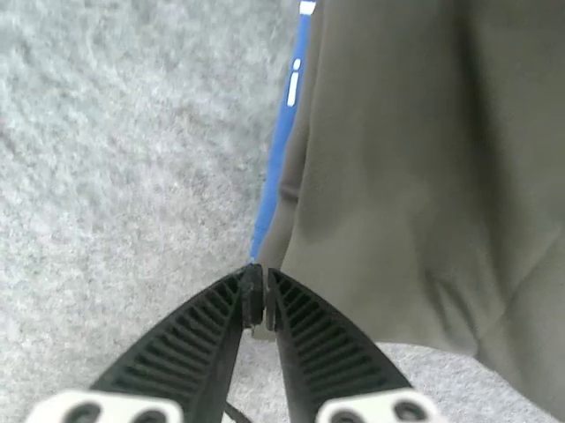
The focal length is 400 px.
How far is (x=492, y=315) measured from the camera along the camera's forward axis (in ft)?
0.540

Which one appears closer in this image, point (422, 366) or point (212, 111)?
point (212, 111)

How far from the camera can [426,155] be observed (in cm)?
14.3

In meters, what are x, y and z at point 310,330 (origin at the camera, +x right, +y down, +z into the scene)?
(0.005, 0.030, 0.101)

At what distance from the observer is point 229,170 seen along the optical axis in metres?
0.203

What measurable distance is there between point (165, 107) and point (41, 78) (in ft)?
0.190

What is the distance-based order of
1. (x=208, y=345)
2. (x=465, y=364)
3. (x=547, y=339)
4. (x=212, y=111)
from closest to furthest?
(x=208, y=345) → (x=547, y=339) → (x=212, y=111) → (x=465, y=364)

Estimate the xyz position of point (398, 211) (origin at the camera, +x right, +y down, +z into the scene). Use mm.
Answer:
(41, 0, 150)

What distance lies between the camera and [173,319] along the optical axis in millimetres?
101

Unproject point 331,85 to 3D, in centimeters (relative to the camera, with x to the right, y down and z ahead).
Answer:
(1.3, -4.1, 12.8)

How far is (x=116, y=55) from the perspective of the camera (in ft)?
0.594

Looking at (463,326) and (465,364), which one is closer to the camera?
(463,326)

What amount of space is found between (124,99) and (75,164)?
45 mm

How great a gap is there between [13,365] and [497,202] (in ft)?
1.010

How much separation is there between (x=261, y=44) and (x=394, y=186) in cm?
8.9

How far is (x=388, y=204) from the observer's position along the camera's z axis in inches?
5.83

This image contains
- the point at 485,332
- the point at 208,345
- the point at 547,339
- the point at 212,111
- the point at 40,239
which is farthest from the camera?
the point at 40,239

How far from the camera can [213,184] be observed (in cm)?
20.7

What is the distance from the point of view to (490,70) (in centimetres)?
12.4

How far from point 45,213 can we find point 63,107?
6.1cm

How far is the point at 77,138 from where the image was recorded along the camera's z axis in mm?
198

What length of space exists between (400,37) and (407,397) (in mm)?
103

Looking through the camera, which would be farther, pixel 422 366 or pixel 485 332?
pixel 422 366
